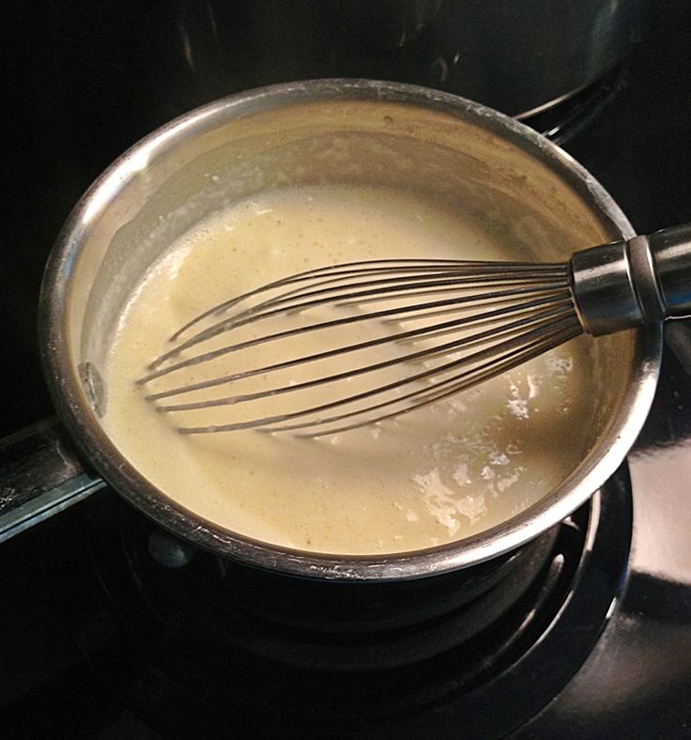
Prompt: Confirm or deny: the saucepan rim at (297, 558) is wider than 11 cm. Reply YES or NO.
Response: YES

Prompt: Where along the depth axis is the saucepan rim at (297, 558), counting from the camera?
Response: Roughly 33.7 cm.

